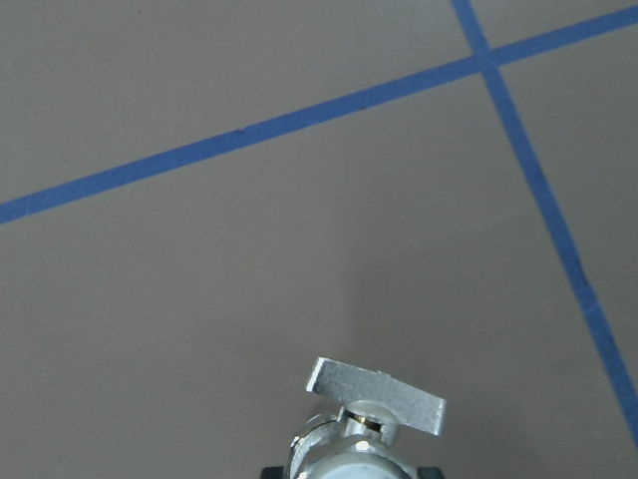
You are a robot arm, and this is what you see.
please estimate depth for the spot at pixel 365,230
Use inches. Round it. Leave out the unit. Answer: 9
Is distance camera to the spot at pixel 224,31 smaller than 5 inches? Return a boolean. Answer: False
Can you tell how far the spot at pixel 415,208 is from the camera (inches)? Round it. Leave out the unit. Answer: 10
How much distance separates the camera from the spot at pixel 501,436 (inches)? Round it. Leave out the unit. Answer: 9
